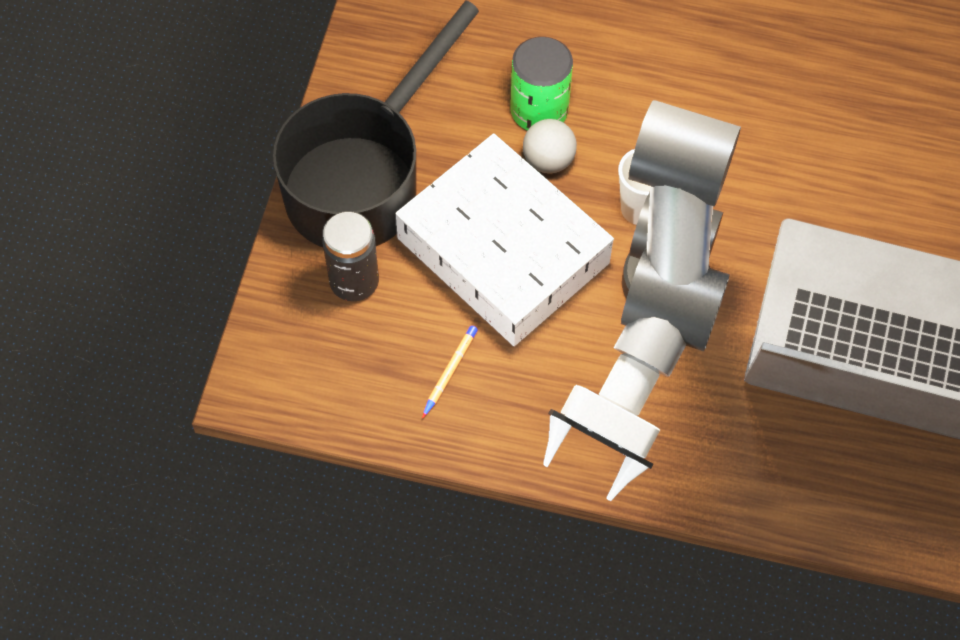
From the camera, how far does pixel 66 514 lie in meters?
2.770

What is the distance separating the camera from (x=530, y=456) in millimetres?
1839

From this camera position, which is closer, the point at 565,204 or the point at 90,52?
the point at 565,204

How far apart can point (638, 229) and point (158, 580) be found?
4.229 feet

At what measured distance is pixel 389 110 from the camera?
6.361 feet

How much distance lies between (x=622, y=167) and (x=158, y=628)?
1253mm

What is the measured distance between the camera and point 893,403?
175.7 cm

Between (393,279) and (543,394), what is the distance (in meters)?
0.234

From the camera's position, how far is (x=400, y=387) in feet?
6.157

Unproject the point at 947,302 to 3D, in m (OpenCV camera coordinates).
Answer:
(0.557, -0.021, 1.916)

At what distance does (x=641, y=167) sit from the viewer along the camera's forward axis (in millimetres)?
1504

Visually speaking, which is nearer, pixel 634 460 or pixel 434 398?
pixel 634 460

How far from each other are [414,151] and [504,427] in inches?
13.61

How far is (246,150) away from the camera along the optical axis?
310.3cm

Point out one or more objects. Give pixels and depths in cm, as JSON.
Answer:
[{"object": "ball", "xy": [549, 146], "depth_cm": 195.4}, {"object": "box", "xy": [504, 239], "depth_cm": 189.5}]

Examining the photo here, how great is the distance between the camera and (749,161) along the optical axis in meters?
2.018

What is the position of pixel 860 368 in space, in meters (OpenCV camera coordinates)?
(0.393, 0.050, 1.660)
